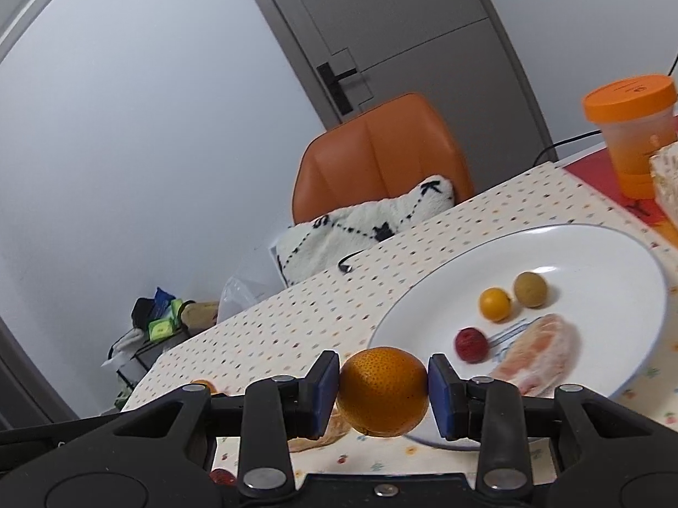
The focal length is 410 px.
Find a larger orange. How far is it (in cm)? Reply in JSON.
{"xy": [383, 391], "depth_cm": 12.1}
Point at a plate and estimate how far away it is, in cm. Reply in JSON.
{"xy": [644, 284], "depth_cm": 20.5}
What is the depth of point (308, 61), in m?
1.47
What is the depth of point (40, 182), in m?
1.55
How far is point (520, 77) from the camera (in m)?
1.51
